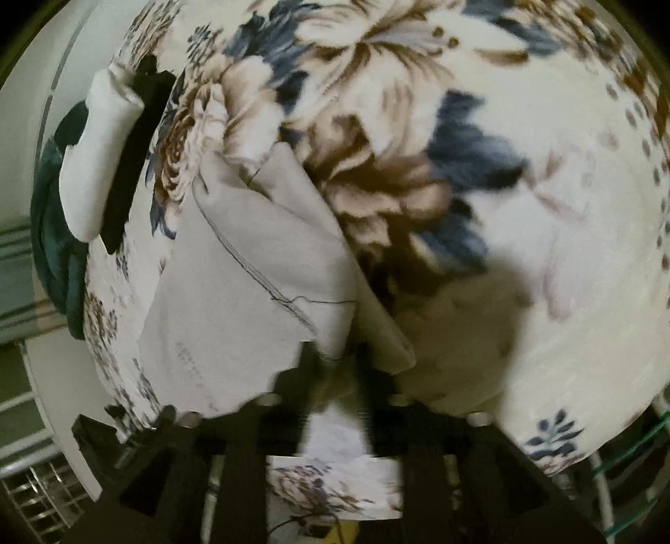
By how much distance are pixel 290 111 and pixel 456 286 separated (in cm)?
15.4

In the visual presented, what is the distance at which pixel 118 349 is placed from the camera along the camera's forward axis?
50.4 centimetres

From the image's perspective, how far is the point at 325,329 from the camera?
11.6 centimetres

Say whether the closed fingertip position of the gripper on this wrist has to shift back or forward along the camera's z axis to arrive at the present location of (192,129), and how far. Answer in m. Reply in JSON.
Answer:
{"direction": "forward", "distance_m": 0.066}

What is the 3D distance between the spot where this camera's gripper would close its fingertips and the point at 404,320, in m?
0.044

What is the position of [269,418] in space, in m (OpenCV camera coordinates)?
(-0.020, 0.041, 0.070)

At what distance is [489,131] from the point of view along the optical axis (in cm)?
9.6

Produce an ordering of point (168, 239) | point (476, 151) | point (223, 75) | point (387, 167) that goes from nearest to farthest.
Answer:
point (476, 151) → point (387, 167) → point (223, 75) → point (168, 239)

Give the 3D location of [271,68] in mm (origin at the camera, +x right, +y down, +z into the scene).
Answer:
(-48, -167, 144)

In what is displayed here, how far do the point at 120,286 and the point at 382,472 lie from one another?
1.745ft

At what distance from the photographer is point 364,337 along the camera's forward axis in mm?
127

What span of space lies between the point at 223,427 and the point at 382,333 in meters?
0.087

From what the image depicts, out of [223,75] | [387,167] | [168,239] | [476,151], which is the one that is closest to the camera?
[476,151]

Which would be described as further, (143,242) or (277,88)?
(143,242)

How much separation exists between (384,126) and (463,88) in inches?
2.08

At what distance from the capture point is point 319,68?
129mm

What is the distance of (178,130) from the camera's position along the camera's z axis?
8.16 inches

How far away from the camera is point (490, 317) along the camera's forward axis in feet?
0.389

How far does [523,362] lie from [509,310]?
37 millimetres

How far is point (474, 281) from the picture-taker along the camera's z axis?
0.391ft

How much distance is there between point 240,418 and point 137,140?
0.370 meters

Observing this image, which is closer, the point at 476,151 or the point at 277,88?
the point at 476,151

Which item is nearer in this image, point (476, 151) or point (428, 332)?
point (476, 151)

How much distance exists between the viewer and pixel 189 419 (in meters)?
0.063

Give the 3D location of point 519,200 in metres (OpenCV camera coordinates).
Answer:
(0.092, -0.041, 0.099)

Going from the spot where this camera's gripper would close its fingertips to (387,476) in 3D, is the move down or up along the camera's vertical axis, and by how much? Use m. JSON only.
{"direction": "down", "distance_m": 0.156}

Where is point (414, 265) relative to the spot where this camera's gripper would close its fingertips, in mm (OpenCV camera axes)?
(42, -46, 4)
